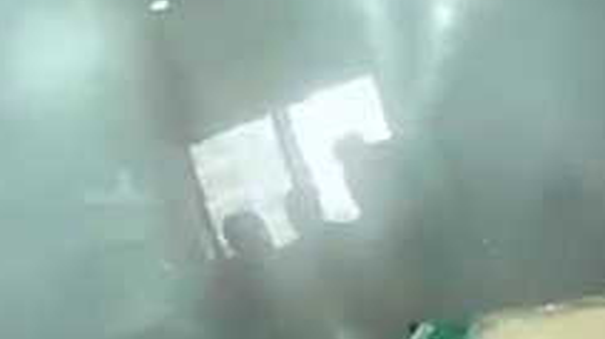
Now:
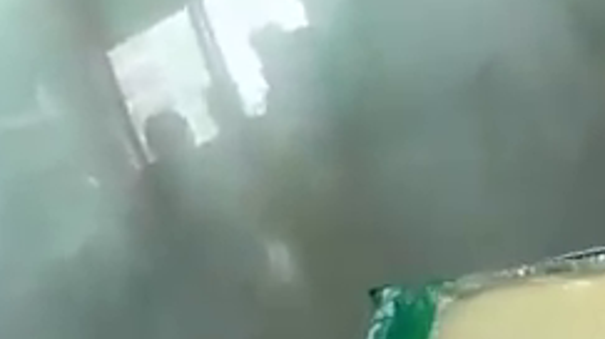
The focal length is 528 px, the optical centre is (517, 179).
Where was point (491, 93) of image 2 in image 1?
[567, 202]
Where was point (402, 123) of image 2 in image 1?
[480, 230]
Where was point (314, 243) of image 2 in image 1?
out of view
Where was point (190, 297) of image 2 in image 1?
out of view
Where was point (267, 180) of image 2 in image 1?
[345, 278]
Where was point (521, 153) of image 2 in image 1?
[597, 262]
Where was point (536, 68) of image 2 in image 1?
out of view
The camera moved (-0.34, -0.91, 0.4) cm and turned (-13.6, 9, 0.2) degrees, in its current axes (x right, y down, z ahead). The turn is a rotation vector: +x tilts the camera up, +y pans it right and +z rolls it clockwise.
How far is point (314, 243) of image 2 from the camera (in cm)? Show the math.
In image 1: out of view, so can't triangulate
Depth by eye ≈ 24.5 cm
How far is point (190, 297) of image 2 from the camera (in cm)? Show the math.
In image 1: out of view, so can't triangulate
Depth by eye ≈ 22.4 cm
